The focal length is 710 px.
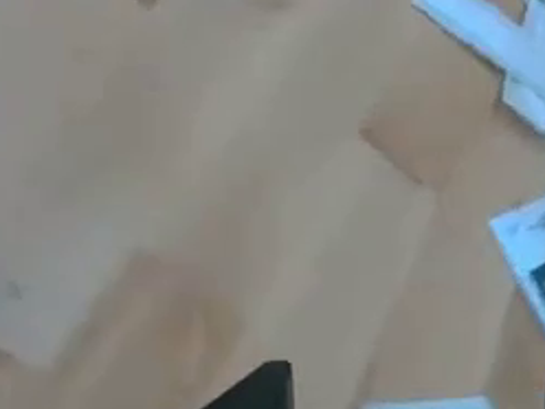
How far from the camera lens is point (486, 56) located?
336 mm

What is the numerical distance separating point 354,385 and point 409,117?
0.395 ft

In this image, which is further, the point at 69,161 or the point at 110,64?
the point at 110,64

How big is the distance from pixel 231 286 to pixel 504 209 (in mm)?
133

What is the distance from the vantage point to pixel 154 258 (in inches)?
8.98

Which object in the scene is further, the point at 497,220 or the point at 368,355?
the point at 497,220

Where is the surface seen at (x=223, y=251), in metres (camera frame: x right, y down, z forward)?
(-0.015, 0.016, 0.239)

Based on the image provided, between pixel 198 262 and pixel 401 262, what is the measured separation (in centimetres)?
7.9

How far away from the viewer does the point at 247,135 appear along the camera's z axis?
26.3cm

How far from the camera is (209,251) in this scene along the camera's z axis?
23.7cm

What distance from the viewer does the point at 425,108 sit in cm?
30.5

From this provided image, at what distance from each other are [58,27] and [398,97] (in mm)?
134

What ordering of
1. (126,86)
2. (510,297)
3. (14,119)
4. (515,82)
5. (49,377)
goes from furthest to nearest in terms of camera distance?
(515,82)
(510,297)
(126,86)
(14,119)
(49,377)

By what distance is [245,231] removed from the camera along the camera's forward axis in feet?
0.80

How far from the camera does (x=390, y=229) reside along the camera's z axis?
10.62 inches

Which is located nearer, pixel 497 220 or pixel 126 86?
pixel 126 86

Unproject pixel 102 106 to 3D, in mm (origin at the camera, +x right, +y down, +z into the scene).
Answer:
(-54, -31, 244)

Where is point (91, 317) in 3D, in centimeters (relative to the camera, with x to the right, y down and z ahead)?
(-5.2, 3.3, 21.3)

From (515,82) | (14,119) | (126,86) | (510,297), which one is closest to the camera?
(14,119)

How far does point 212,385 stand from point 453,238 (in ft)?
0.39

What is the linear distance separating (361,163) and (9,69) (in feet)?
0.41

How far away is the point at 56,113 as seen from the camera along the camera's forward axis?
0.777 feet

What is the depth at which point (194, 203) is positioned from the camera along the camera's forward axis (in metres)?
0.24
